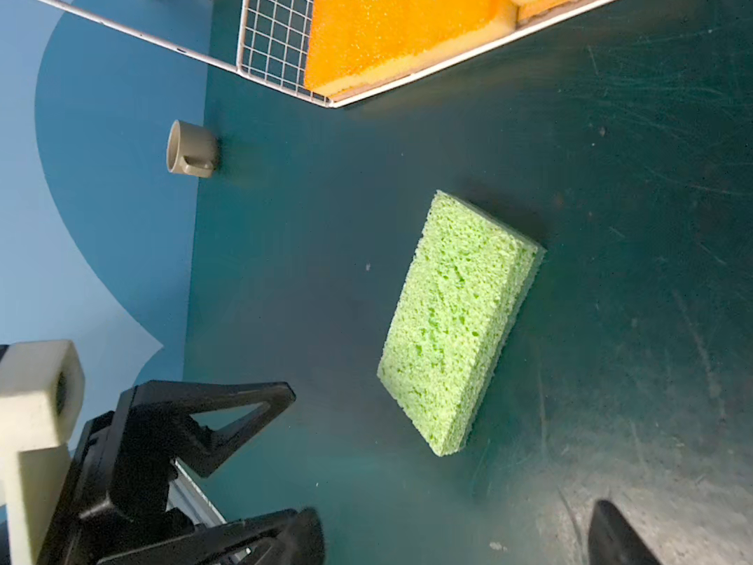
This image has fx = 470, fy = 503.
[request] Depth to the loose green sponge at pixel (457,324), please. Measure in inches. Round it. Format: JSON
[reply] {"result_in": 10}
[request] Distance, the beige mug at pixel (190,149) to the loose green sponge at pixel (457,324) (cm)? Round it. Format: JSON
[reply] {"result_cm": 53}
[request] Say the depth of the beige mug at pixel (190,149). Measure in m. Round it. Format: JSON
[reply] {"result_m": 0.62}
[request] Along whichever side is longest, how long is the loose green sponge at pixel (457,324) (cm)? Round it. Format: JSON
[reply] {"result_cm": 12}
